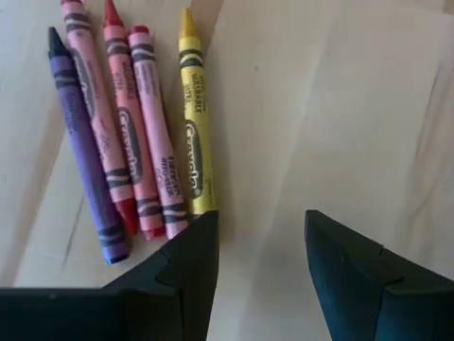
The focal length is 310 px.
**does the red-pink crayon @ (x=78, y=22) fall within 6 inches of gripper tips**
yep

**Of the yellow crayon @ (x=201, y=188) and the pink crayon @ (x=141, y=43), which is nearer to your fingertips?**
the yellow crayon

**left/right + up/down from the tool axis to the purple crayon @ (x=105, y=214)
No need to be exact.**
2 inches to the left / 0 inches up

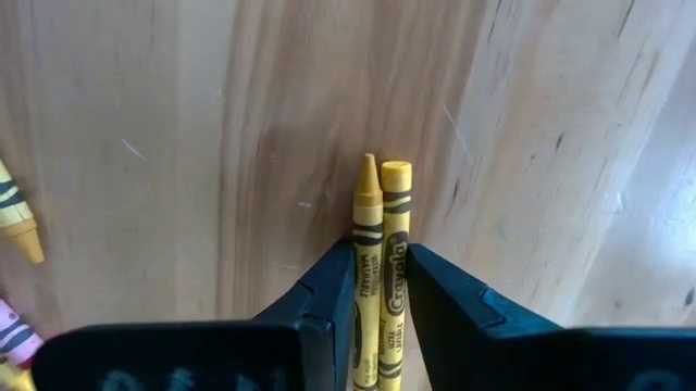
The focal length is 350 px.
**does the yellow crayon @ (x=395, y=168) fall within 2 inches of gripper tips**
yep

